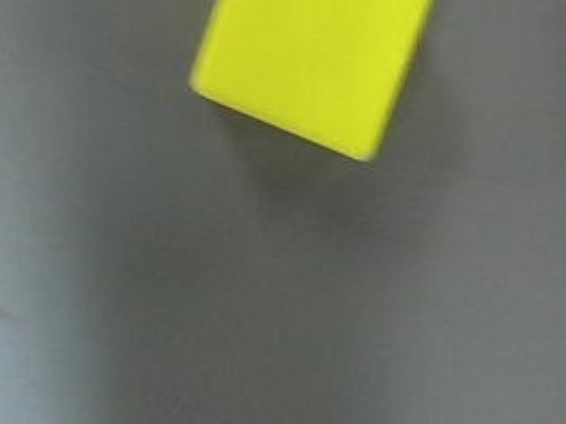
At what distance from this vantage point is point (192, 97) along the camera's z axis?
305 mm

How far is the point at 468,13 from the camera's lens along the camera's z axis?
30.5 centimetres

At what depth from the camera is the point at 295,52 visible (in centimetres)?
25.6

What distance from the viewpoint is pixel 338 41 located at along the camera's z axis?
25.6 cm

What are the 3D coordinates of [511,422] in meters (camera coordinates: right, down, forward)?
(0.075, 0.069, 0.322)

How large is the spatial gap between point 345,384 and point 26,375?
10.0 centimetres

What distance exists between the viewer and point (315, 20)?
0.256 meters

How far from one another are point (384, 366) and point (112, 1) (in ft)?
0.459

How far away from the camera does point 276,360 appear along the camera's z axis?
0.316m

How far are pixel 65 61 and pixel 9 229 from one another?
0.175 ft

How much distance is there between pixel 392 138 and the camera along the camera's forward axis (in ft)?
1.013

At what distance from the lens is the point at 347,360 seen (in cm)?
31.7

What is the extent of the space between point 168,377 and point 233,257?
0.143 feet

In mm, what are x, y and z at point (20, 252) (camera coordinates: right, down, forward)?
(-80, 13, 309)

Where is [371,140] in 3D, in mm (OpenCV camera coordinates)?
(23, -19, 261)

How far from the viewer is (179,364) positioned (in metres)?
0.315

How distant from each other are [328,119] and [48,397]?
13.1 centimetres

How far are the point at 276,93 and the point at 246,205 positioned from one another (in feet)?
0.197
